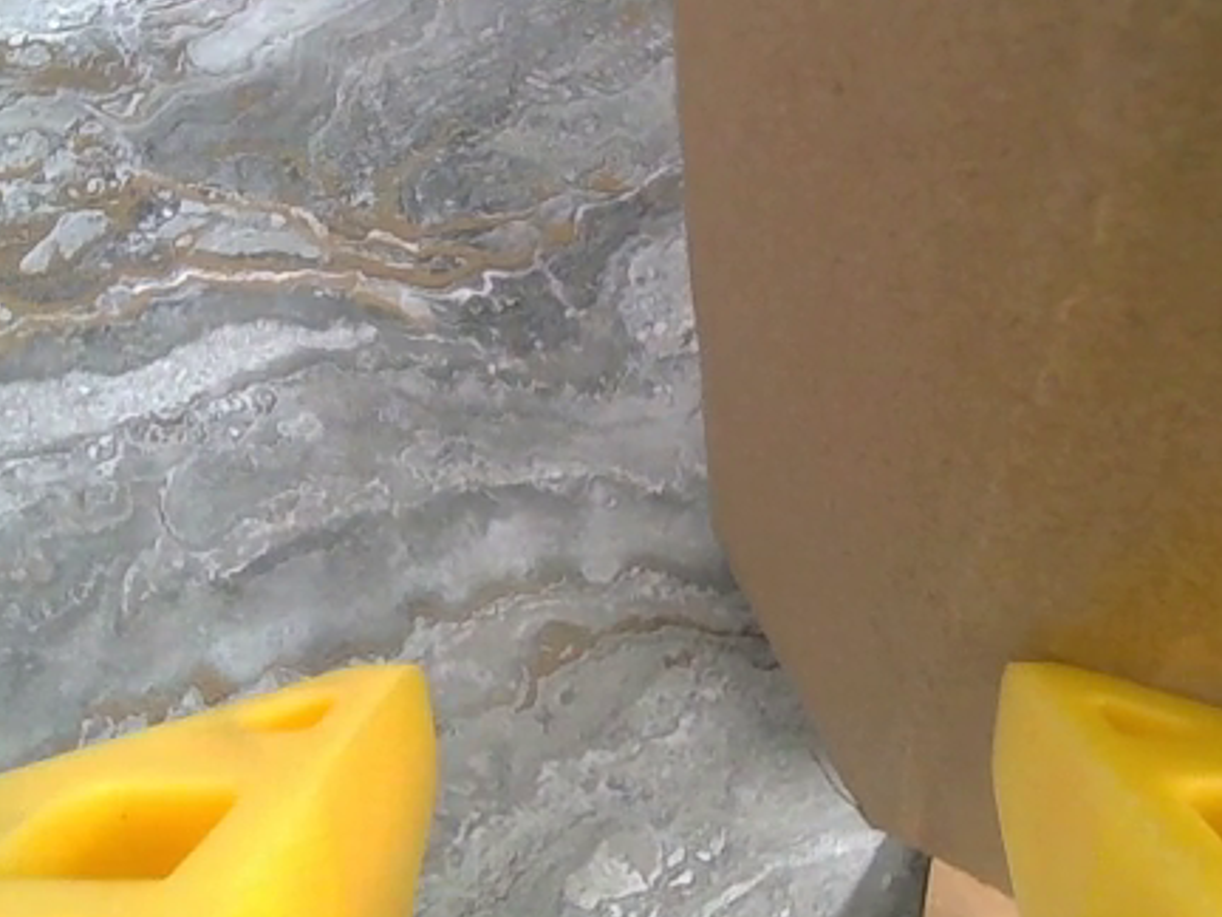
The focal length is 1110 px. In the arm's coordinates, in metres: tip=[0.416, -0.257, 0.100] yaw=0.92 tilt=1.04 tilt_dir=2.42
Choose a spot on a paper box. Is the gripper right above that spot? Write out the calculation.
Paper box: pixel (1138, 140)
Where the gripper would land: (644, 860)
Offset right in the picture ≈ 0.016 m
Offset up in the picture ≈ 0.017 m
Picture right, in the arm's axes = (cos(yaw), sin(yaw)) = (cos(0.92), sin(0.92)) = (0.606, 0.796)
Picture up, in the arm's axes = (-sin(yaw), cos(yaw)) = (-0.796, 0.606)
Move = offset right × picture right + offset up × picture up = 0.016 × (0.606, 0.796) + 0.017 × (-0.796, 0.606) = (-0.004, 0.023) m
Goal = tip + move = (0.416, -0.257) + (-0.004, 0.023) = (0.412, -0.234) m
Distance to move = √((-0.004)² + 0.023²) = 0.023 m
Lined up (within 0.02 m)? 0.023 ≥ 0.02, so no
